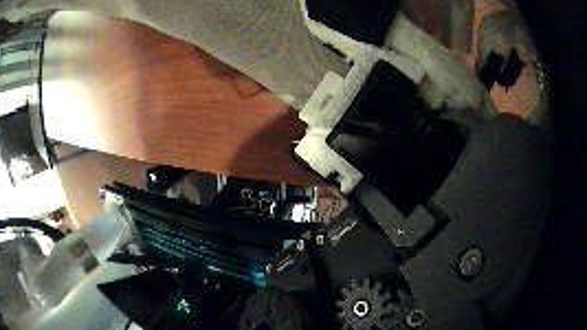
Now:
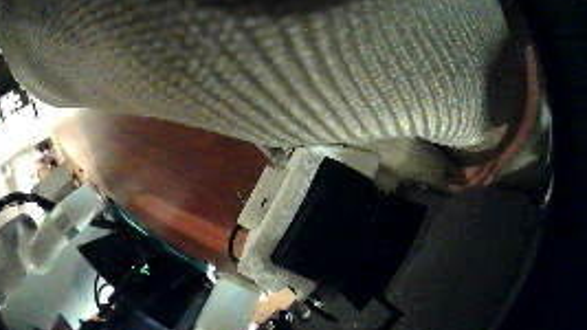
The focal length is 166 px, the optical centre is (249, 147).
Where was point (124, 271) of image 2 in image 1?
[157, 307]
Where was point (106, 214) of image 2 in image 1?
[132, 246]
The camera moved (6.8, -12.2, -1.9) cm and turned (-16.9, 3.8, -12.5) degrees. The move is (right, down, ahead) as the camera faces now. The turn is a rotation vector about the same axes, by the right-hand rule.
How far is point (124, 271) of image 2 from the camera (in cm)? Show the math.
Match in image 1: (157, 307)
Lens distortion: too large to triangulate
Depth by eye ≈ 31.2 cm
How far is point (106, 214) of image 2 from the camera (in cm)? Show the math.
Match in image 1: (132, 246)
Lens distortion: too large to triangulate
Depth by eye ≈ 38.7 cm
